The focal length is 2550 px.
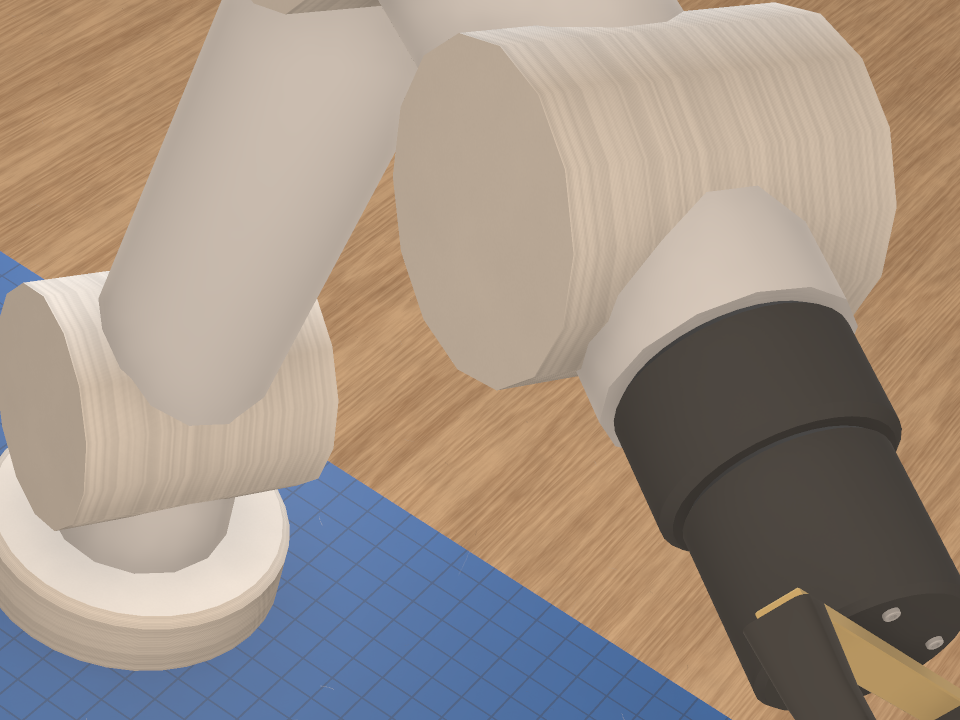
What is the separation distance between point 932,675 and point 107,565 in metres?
0.490

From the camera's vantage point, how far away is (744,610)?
68.7cm

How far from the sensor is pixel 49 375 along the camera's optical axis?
3.452ft

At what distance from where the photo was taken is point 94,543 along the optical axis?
1.108 metres

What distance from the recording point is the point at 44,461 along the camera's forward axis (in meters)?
1.073

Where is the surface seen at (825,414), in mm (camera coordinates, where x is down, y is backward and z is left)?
(15, -695, -94)

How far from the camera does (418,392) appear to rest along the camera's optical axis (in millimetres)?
2547

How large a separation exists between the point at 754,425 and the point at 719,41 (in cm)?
12.8

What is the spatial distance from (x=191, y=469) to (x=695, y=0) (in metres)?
2.268

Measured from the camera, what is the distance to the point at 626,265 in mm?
718

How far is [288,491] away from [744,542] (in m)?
0.561

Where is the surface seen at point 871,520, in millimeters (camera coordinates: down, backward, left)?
(43, -681, -105)

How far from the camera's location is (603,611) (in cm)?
237.6

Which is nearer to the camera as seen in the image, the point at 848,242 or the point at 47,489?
the point at 848,242

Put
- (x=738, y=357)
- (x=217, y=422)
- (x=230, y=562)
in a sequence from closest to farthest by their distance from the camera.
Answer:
1. (x=738, y=357)
2. (x=217, y=422)
3. (x=230, y=562)

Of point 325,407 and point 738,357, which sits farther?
point 325,407

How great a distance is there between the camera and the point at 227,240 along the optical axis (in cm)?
94.7

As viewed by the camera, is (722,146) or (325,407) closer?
(722,146)

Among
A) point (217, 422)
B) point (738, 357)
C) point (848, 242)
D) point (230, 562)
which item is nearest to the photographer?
point (738, 357)

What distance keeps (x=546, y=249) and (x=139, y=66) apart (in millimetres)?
2190

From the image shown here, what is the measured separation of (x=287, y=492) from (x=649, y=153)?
53.9 centimetres

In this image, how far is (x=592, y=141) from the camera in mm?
711

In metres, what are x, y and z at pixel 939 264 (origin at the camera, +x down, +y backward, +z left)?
(-0.110, -2.924, -0.527)
